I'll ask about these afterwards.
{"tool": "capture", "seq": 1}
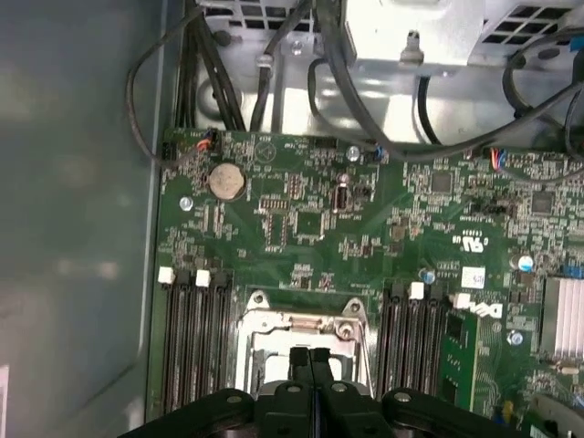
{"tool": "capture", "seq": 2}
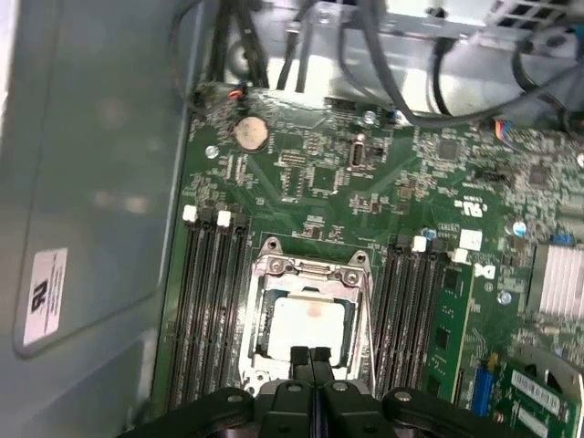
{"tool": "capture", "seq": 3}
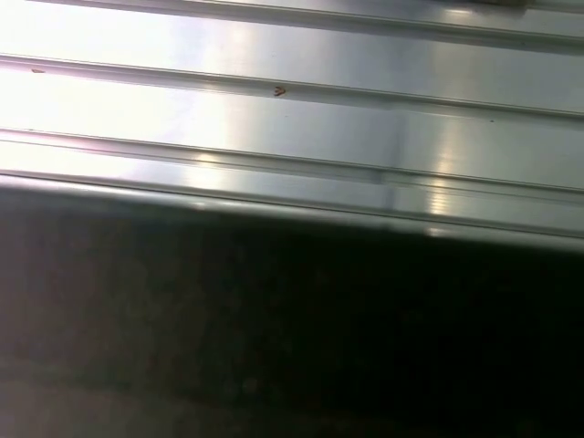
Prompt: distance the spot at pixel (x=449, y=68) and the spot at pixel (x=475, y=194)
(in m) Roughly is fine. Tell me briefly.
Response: Close to 0.07 meters.

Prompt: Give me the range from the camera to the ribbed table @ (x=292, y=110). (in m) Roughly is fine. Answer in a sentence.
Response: It's about 0.20 meters away.

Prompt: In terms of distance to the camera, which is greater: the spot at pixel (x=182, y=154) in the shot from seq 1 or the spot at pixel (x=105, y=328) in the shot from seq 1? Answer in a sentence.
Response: It's the spot at pixel (x=182, y=154) in the shot from seq 1.

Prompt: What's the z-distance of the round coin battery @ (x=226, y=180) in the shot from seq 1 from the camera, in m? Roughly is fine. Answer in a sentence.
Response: It's roughly 0.20 meters from the lens.

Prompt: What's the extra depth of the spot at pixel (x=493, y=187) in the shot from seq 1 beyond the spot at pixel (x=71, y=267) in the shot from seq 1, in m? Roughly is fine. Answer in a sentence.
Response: The spot at pixel (x=493, y=187) in the shot from seq 1 is farther by 0.07 meters.

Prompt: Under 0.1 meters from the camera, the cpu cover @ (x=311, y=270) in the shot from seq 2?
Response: No

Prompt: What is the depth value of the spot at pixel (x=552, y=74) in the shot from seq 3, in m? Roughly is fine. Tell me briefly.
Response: Around 0.19 meters.

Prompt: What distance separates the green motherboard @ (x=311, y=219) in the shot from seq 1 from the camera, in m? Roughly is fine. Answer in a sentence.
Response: I'd say 0.21 meters.

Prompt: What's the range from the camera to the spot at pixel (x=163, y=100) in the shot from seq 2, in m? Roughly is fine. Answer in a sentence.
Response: I'd say 0.19 meters.

